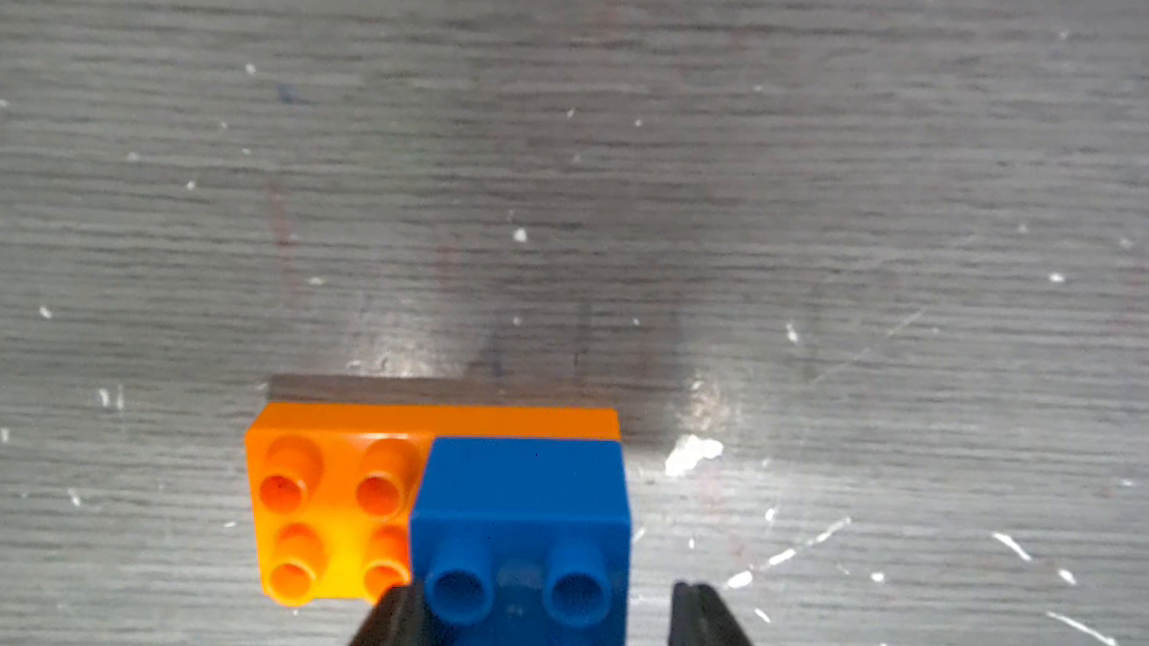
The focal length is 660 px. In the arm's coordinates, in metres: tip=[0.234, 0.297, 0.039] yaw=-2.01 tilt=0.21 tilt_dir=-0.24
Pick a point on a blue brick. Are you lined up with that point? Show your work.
Blue brick: pixel (522, 490)
Where the gripper would land: (576, 613)
Offset right in the image ≈ -0.007 m
Offset up in the image ≈ 0.018 m
Image right, in the arm's axes = (cos(yaw), sin(yaw)) = (cos(-2.01), sin(-2.01)) = (-0.425, -0.905)
Image up, in the arm's axes = (-sin(yaw), cos(yaw)) = (0.905, -0.425)
Move = offset right * image right + offset up * image up = -0.007 * (-0.425, -0.905) + 0.018 * (0.905, -0.425) = (0.019, -0.001) m
Target = tip + move = (0.234, 0.297) + (0.019, -0.001) = (0.253, 0.296) m
Length of the move = sqrt(0.019^2 + (-0.001)^2) = 0.019 m
Lined up (within 0.02 m)? 0.019 < 0.02, so yes
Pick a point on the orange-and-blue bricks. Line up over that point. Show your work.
Orange-and-blue bricks: pixel (439, 520)
Where the gripper would land: (576, 613)
Offset right in the image ≈ -0.018 m
Offset up in the image ≈ 0.017 m
Image right, in the arm's axes = (cos(yaw), sin(yaw)) = (cos(-2.01), sin(-2.01)) = (-0.425, -0.905)
Image up, in the arm's axes = (-sin(yaw), cos(yaw)) = (0.905, -0.425)
Move = offset right * image right + offset up * image up = -0.018 * (-0.425, -0.905) + 0.017 * (0.905, -0.425) = (0.023, 0.009) m
Target = tip + move = (0.234, 0.297) + (0.023, 0.009) = (0.257, 0.306) m
Length of the move = sqrt(0.023^2 + 0.009^2) = 0.025 m
Lined up already (within 0.02 m)? 0.025 >= 0.02, so no
